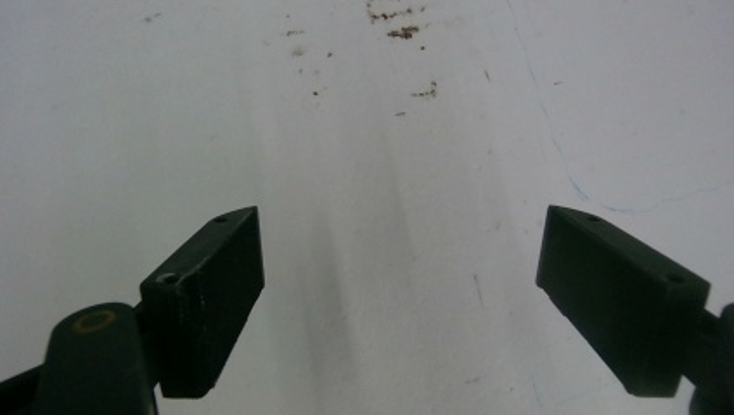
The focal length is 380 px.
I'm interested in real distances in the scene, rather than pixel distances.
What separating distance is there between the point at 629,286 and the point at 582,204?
0.131 meters

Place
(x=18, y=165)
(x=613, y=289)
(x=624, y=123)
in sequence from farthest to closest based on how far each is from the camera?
1. (x=624, y=123)
2. (x=18, y=165)
3. (x=613, y=289)

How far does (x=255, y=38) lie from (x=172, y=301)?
151 mm

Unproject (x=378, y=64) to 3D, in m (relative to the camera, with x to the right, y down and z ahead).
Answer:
(0.006, -0.070, 0.185)

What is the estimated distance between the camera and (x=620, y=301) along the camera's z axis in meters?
0.074

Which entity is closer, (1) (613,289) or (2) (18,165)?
(1) (613,289)

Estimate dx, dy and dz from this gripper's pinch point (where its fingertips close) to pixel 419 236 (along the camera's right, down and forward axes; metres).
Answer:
(0.016, 0.007, 0.061)

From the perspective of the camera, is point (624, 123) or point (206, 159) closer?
point (206, 159)

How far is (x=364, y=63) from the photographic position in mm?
184

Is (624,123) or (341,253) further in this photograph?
(624,123)

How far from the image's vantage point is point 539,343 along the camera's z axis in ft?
0.568

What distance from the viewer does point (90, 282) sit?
15.1 centimetres

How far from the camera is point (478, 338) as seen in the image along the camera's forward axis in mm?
170

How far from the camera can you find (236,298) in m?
0.084

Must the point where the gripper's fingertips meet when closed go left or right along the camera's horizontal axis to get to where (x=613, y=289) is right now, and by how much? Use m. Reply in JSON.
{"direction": "right", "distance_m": 0.041}

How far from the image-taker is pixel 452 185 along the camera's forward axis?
0.180m

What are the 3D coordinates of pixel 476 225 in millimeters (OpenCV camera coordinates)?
(52, 9, 178)

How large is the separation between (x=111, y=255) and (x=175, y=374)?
11.1 centimetres

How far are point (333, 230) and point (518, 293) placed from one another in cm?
9.1

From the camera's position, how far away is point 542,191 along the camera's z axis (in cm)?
18.7

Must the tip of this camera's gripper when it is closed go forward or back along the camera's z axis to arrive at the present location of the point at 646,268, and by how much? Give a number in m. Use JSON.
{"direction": "back", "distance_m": 0.043}

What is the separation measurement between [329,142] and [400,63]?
55 millimetres

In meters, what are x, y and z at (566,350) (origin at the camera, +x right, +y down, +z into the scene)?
(0.094, 0.067, 0.175)

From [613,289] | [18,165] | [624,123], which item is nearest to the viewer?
[613,289]

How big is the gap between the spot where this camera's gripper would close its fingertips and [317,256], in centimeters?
6.3

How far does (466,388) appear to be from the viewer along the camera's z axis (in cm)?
16.5
